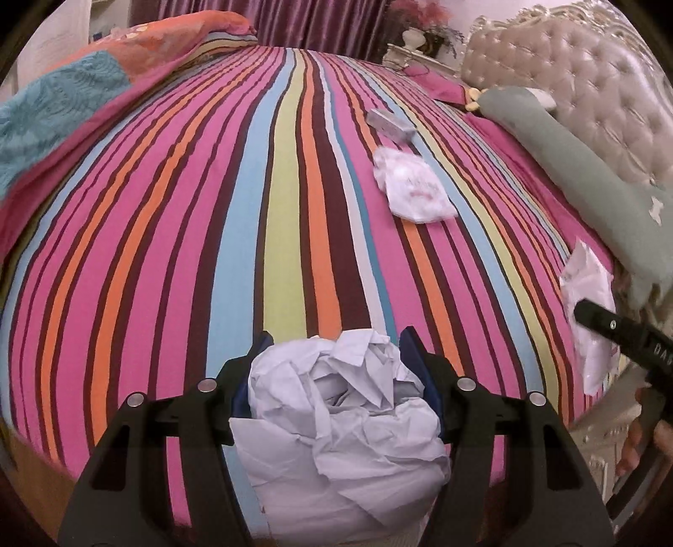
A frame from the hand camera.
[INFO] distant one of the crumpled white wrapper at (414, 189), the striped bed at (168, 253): The crumpled white wrapper.
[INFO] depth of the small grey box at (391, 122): 355 millimeters.
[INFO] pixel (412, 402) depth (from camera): 71 millimeters.
